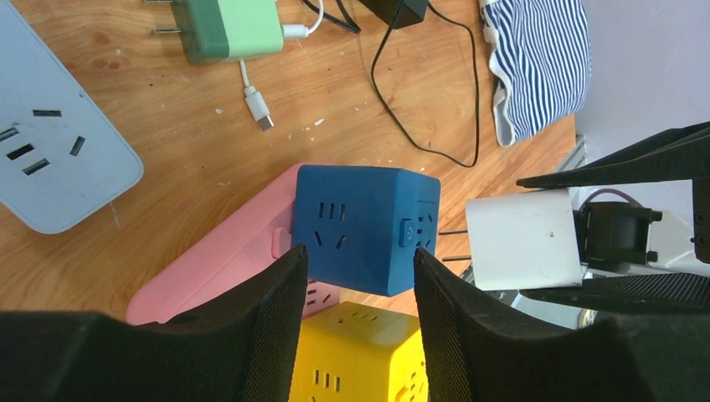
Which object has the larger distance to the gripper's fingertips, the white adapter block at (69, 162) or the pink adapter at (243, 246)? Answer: The white adapter block
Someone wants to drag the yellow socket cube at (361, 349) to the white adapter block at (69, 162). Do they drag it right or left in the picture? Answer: Left
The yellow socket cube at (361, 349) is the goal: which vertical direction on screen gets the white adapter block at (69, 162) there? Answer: Down
